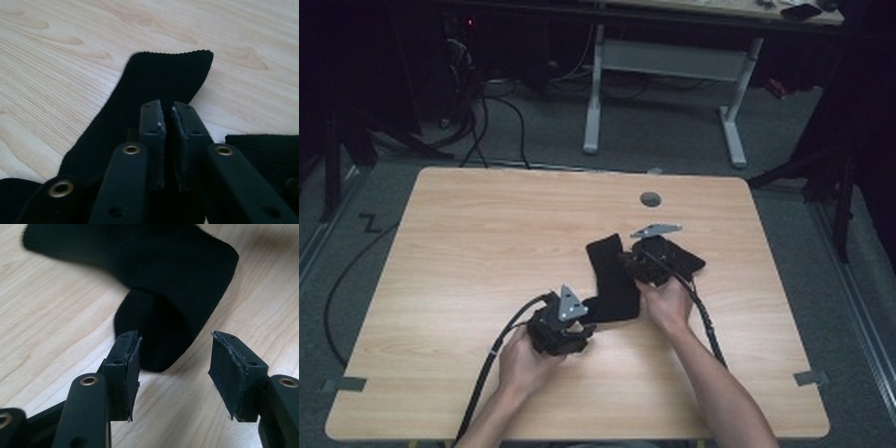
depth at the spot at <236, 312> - 14.0 centimeters
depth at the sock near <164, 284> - 14.1 centimeters
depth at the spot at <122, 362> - 7.1 centimeters
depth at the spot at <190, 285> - 13.9 centimeters
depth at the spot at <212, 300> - 13.6 centimeters
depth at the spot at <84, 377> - 7.0 centimeters
